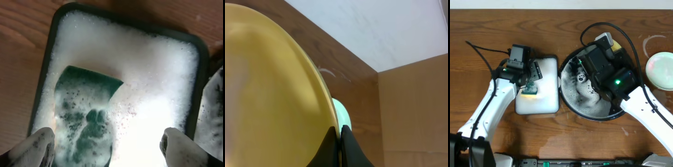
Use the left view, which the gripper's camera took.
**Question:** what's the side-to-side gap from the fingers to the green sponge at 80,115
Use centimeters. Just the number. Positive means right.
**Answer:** -3

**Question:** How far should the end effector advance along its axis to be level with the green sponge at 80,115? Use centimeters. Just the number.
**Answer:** 6

